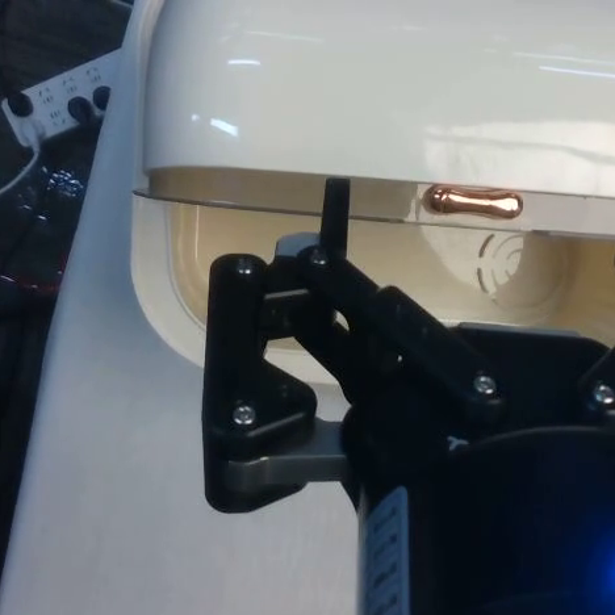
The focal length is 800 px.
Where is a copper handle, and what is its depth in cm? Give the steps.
Position in the image: (469, 203)
Opposite edges: (422, 199), (523, 205)
Span in pixels = √((523 − 422)² + (205 − 199)²) = 101 px
Physical span ≈ 4.7 cm
Distance = focal length × physical span ÷ span in pixels = 800 × 4.7 ÷ 101 = 37.2 cm
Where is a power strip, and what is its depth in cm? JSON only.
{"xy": [57, 92], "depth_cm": 131.5}
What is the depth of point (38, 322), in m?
1.32
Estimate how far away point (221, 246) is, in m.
0.62
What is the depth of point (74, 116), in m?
1.32
